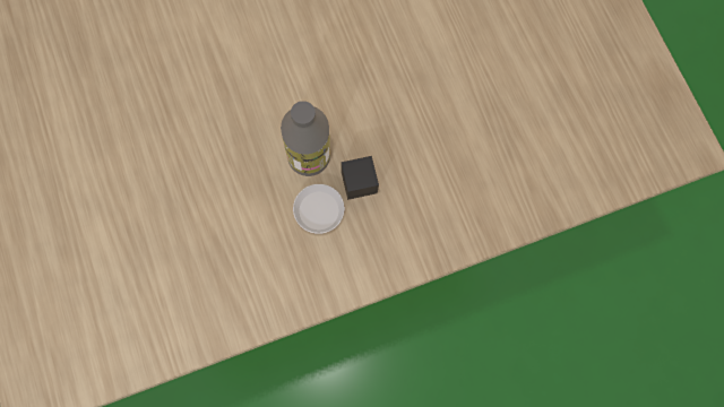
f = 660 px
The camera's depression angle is 75 deg.
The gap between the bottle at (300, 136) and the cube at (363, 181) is 2.1 cm.
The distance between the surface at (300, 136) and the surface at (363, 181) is 12.7 cm.
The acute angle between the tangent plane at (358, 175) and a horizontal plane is 0 deg.
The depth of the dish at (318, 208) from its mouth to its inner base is 1.2 cm.
